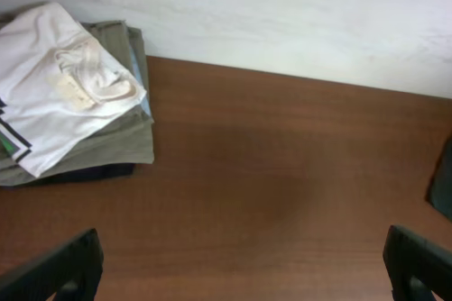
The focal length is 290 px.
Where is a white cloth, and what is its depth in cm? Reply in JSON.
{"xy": [44, 87], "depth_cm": 44.2}
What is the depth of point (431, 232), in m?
0.63
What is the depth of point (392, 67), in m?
0.69
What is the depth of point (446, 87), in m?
0.79
